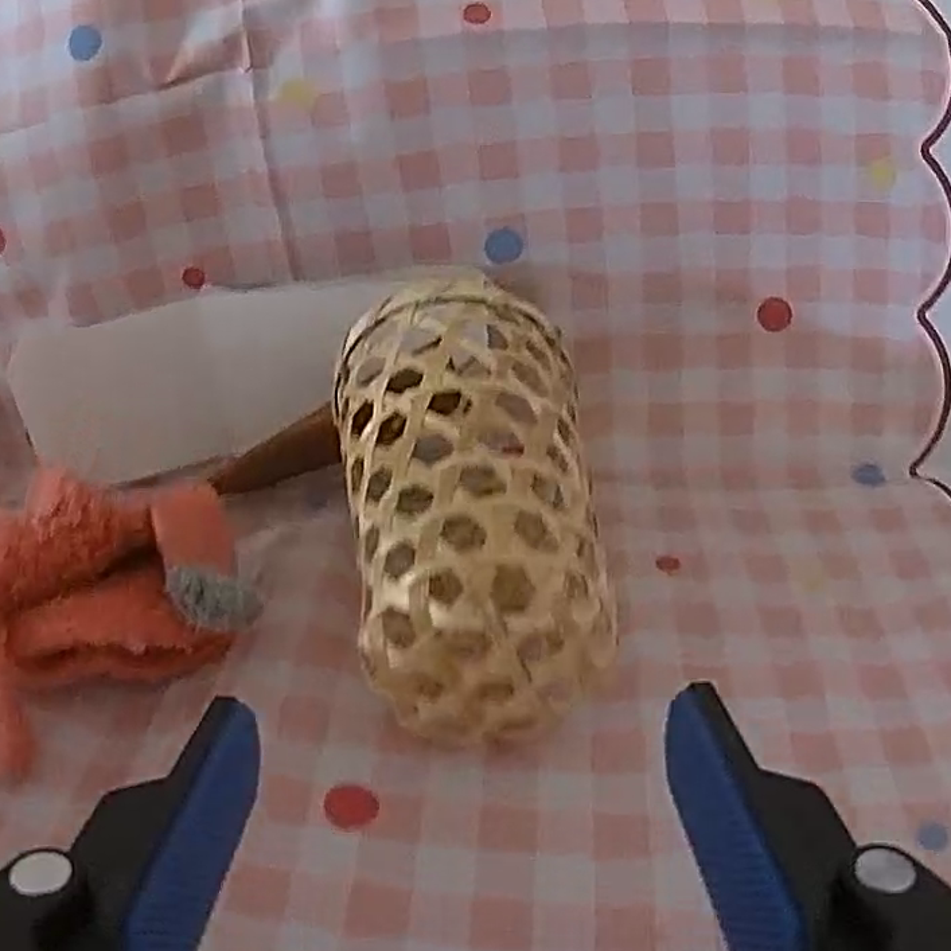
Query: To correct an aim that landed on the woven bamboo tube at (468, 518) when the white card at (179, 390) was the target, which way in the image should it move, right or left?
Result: left
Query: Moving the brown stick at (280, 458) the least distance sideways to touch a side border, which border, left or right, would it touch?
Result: left
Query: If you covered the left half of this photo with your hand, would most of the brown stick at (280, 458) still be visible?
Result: no
